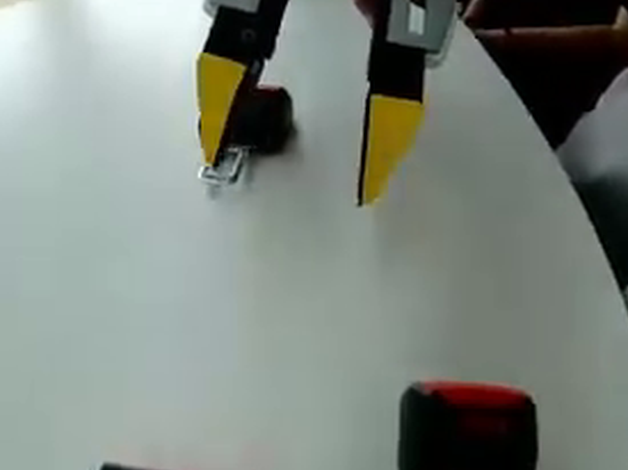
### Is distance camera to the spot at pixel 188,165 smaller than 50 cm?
yes

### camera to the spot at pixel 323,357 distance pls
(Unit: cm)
The depth is 20 cm.

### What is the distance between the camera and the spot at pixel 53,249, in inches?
Around 9 in.

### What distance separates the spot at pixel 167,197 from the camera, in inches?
It's 10 in away.

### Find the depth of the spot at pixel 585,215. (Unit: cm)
About 28 cm from the camera.

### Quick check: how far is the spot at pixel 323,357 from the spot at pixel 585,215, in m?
It's about 0.20 m.

